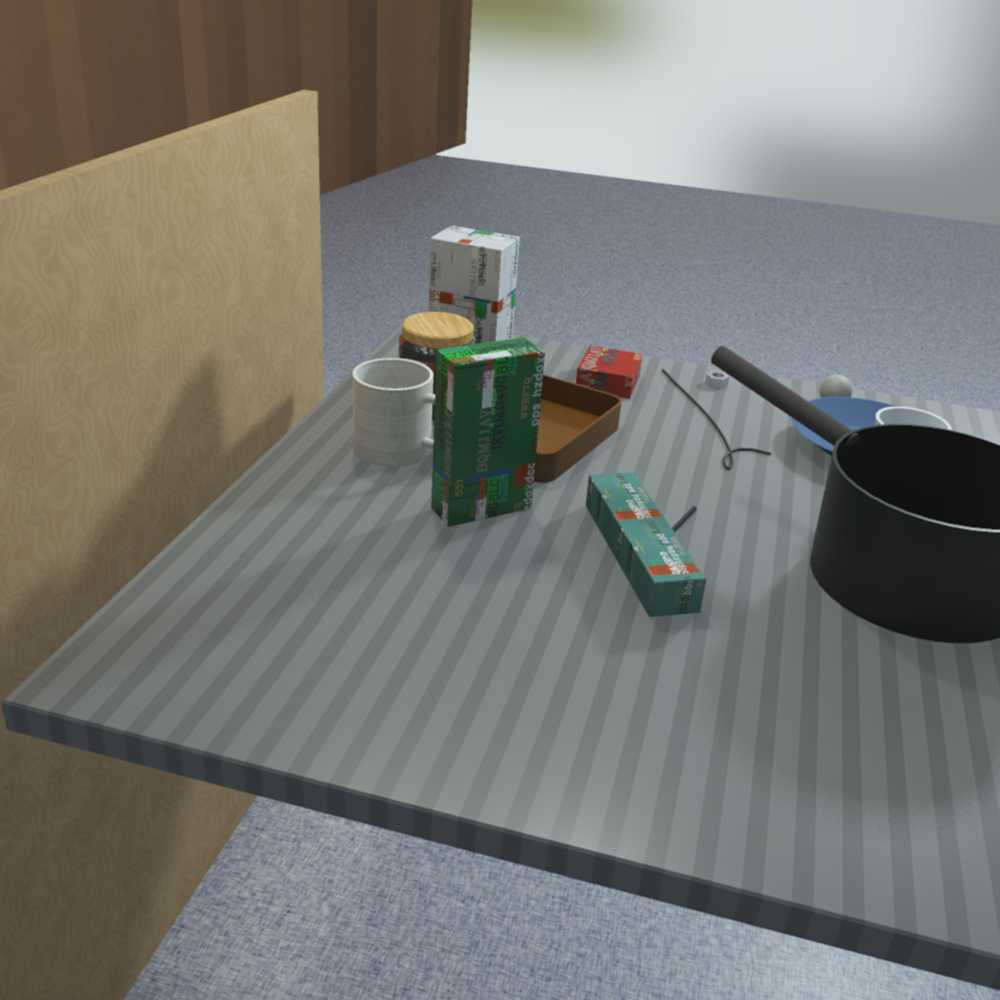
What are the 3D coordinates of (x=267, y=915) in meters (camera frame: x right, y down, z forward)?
(-0.324, 0.579, 1.489)

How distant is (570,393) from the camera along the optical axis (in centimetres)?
127.8

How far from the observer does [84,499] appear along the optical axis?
3.536ft

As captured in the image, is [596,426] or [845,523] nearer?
[845,523]

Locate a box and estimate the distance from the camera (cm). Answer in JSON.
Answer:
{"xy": [475, 279], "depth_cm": 129.4}

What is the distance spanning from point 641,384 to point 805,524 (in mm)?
358

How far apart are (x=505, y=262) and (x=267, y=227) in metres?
0.314

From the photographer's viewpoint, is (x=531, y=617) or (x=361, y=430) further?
(x=361, y=430)

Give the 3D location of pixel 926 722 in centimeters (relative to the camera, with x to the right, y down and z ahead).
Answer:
(33.1, 17.3, 82.8)

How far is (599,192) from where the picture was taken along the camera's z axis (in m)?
5.226

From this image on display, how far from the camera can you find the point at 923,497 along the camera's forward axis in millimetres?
1064

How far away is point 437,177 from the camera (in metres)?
5.289

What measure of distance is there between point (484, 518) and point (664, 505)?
19.1cm

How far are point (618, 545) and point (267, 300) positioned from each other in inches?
25.55

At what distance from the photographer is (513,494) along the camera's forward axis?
1.056 metres

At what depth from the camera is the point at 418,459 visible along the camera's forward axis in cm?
114.6

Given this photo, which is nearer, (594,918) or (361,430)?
(361,430)

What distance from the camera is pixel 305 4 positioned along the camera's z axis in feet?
14.452
